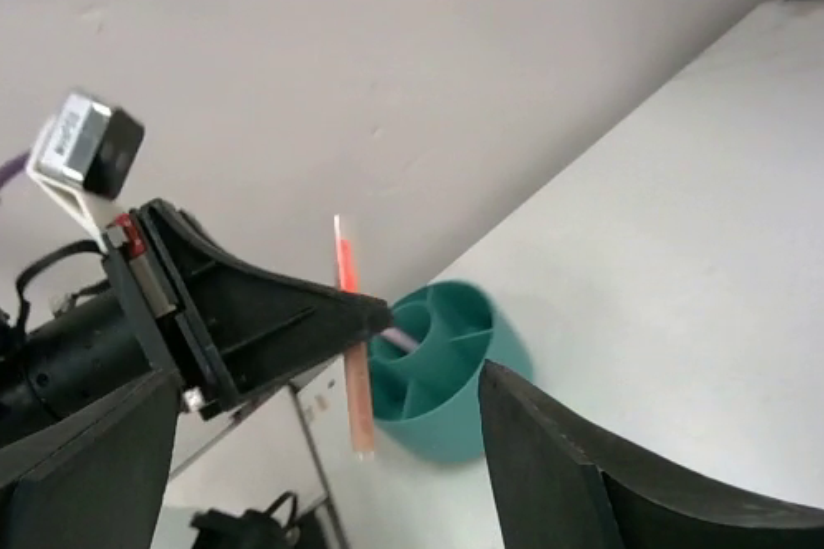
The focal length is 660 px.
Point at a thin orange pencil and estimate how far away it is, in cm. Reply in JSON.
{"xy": [356, 366], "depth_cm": 30.7}
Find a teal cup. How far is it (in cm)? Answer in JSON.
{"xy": [426, 387], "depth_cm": 54.4}
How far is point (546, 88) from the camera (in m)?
0.74
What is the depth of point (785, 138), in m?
0.58
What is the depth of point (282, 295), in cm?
29.7
